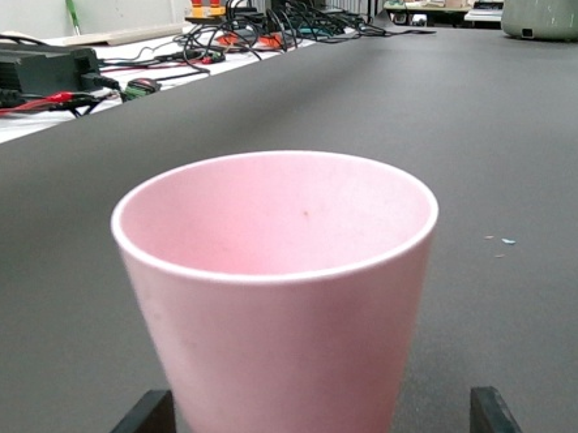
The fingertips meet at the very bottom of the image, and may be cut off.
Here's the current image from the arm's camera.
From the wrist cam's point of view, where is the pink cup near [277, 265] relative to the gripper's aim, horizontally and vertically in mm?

That's 16mm to the left and 52mm up.

